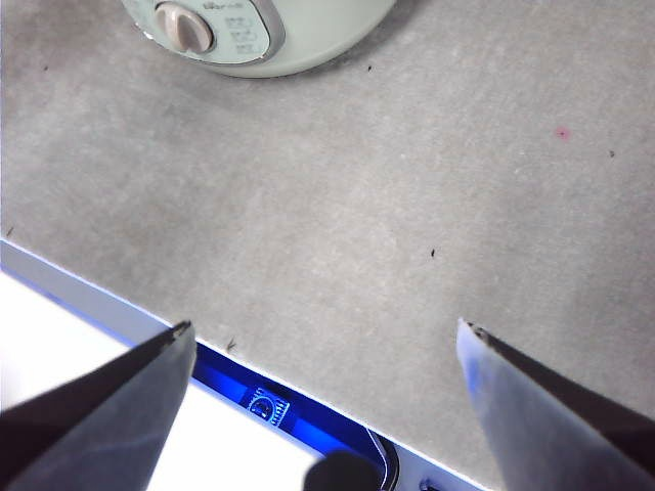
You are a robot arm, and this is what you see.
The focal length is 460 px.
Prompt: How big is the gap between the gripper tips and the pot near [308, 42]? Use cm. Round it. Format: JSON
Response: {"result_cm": 27}

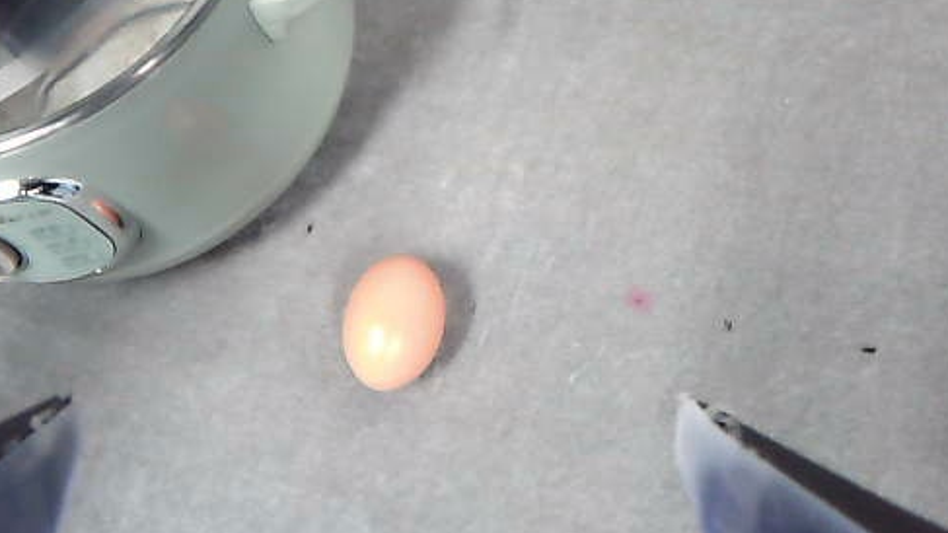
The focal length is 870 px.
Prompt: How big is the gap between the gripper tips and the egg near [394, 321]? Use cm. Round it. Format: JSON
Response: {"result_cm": 23}

